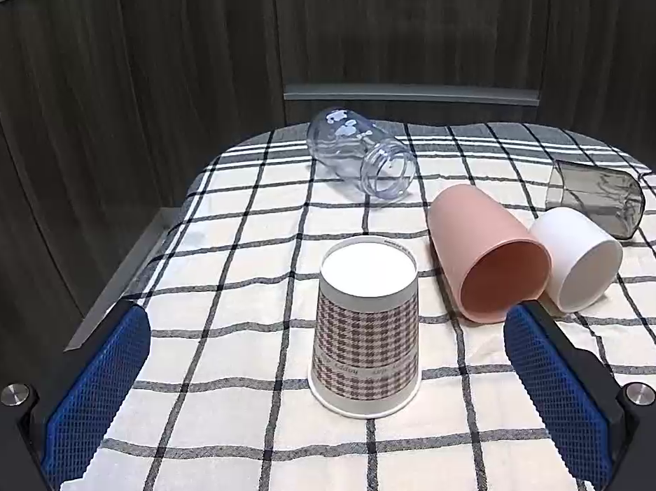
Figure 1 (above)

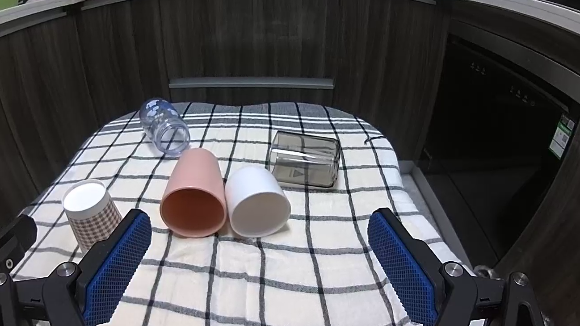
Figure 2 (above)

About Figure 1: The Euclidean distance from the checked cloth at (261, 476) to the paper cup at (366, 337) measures 0.100 m.
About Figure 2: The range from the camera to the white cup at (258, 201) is 0.274 m.
